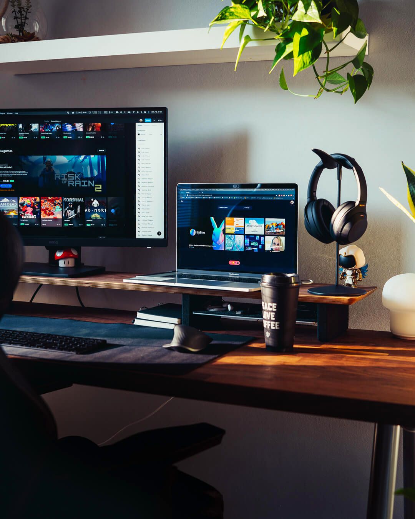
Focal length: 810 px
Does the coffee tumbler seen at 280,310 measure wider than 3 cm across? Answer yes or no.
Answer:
Yes
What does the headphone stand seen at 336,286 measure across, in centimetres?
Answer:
Probably around 12.6 cm.
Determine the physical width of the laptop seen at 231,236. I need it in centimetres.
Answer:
Close to 27.8 cm.
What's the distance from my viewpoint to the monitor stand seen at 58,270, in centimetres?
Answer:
About 210.2 cm.
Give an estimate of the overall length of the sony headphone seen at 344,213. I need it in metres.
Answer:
Estimated 0.204 m.
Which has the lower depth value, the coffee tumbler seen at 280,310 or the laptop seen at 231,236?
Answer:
The coffee tumbler, it seems.
